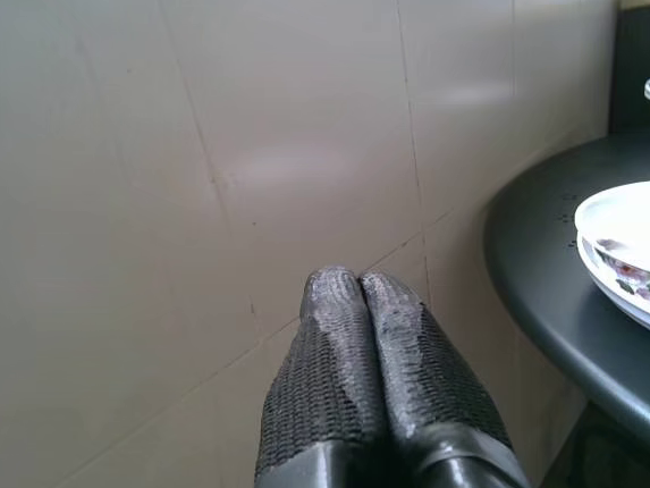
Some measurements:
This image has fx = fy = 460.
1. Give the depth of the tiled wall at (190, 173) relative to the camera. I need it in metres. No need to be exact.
0.25 metres
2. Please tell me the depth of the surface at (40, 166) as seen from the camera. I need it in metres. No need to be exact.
0.20 metres
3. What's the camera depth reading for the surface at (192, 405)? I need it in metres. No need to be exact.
0.28 metres
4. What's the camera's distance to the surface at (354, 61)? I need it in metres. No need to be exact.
0.33 metres
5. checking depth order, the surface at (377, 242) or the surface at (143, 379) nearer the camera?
The surface at (143, 379)
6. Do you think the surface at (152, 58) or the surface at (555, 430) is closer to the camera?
The surface at (152, 58)
